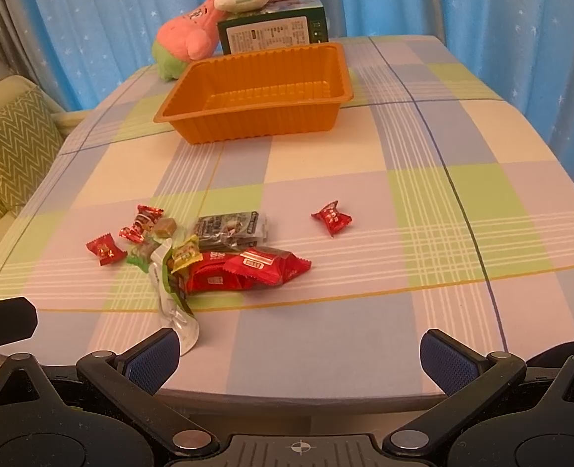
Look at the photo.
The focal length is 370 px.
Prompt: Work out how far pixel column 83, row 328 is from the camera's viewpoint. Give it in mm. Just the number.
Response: 326

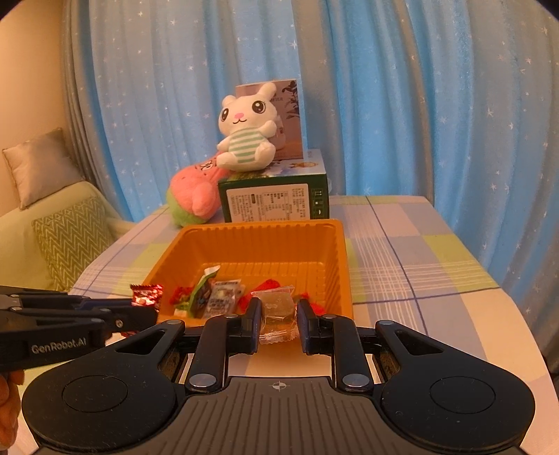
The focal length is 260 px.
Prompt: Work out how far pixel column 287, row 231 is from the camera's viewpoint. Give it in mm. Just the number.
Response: 414

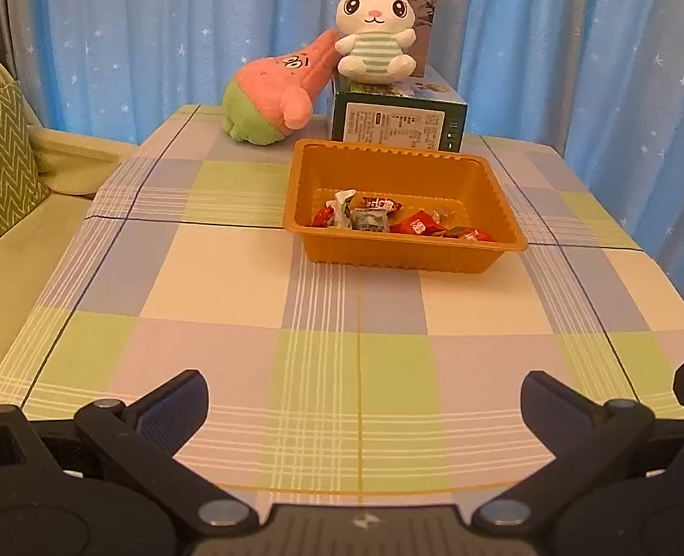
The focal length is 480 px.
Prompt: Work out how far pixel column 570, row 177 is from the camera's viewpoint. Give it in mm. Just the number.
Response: 836

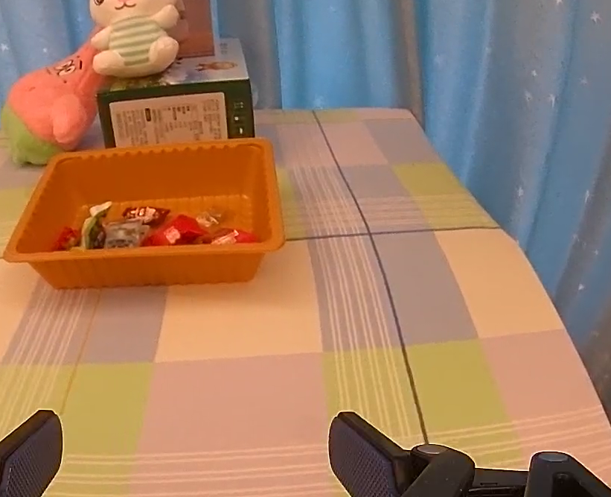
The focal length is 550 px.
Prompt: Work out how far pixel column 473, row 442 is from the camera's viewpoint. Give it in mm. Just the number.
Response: 403

